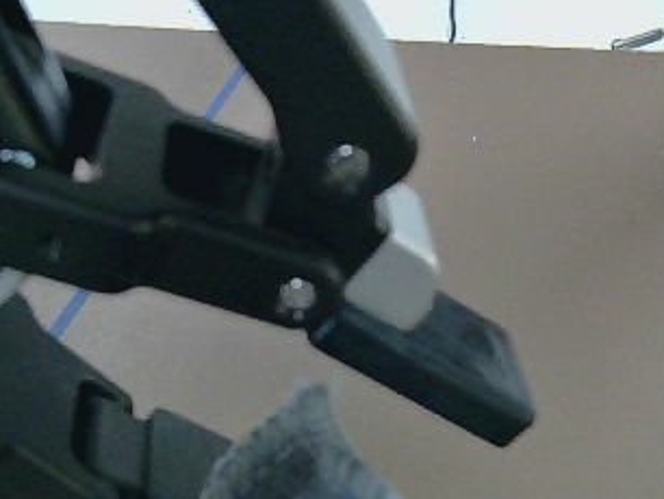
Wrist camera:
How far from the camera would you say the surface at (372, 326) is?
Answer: Around 5.4 in.
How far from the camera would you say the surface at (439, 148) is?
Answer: Around 24.8 in.
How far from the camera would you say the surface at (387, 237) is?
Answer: Around 5.2 in.
